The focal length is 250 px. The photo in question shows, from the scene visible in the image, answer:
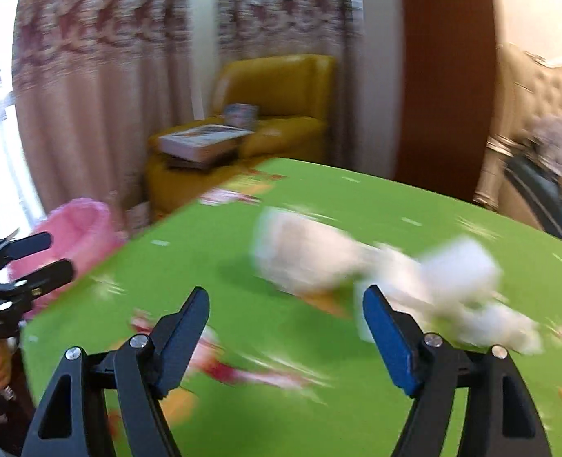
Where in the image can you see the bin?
[79, 226]

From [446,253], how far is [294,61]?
1483 mm

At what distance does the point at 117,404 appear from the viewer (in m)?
0.138

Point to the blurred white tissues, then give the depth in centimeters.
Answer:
(308,255), 20.7 centimeters

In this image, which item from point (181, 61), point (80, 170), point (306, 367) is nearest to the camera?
point (306, 367)

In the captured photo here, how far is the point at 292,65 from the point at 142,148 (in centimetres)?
103.5

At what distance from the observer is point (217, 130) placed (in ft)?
4.005

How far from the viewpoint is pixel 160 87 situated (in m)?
1.267

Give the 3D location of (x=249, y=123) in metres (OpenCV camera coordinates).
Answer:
(-0.179, -0.590, 1.328)

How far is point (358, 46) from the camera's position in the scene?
47.15 inches

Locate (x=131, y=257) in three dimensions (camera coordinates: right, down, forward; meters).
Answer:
(-0.202, 0.040, 0.295)

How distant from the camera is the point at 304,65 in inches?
49.42

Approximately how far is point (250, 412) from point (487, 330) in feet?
0.638

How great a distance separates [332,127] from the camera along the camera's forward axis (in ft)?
5.237

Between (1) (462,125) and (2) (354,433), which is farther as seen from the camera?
(1) (462,125)

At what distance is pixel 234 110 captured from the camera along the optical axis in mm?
1308

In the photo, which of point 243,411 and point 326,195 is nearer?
point 243,411

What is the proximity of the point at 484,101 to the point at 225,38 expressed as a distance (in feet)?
6.022

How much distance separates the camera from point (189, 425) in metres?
0.132
